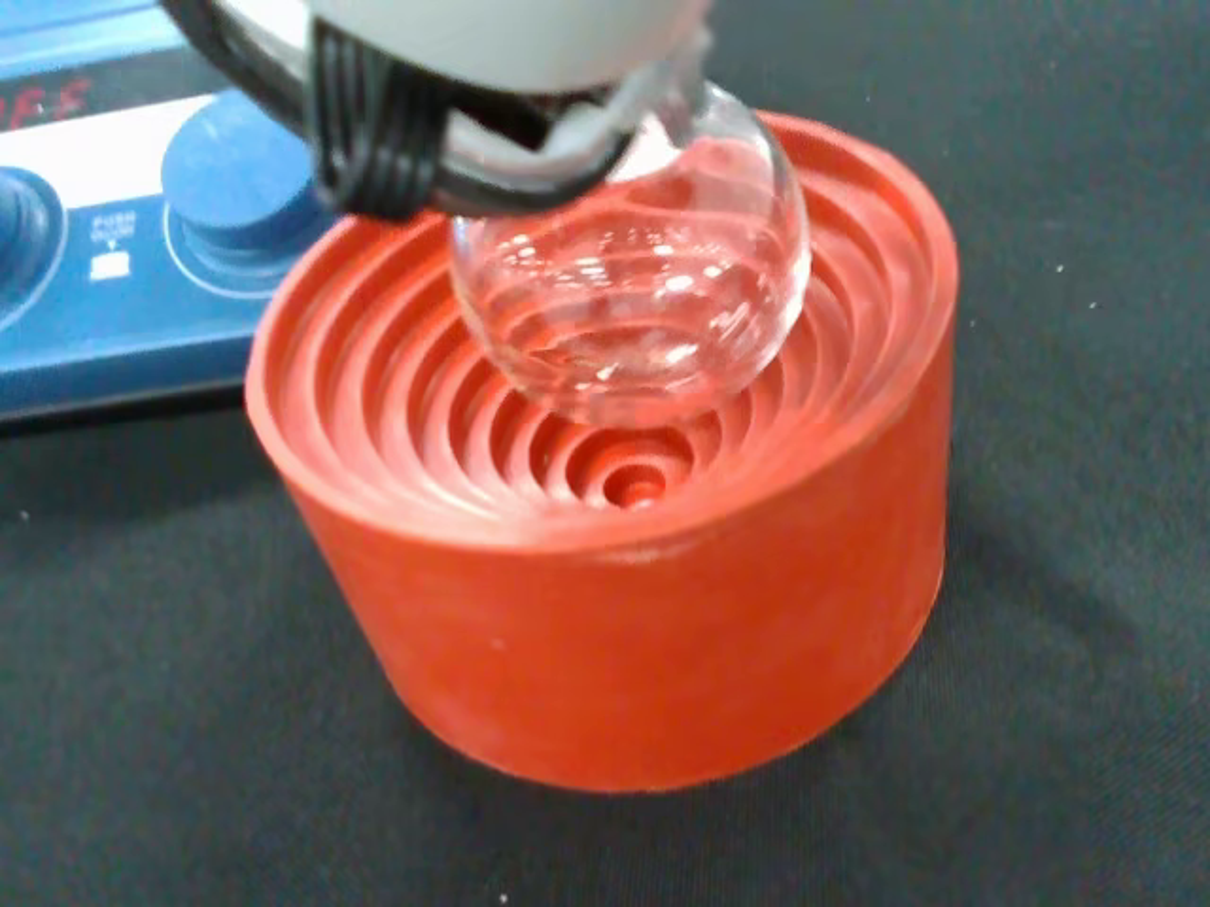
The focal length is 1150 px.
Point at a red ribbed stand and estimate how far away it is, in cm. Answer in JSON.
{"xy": [624, 567], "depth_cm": 12.4}
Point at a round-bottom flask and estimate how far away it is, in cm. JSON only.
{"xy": [632, 276], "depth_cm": 14.4}
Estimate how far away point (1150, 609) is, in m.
0.16
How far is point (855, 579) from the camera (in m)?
0.14
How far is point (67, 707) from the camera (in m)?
0.18
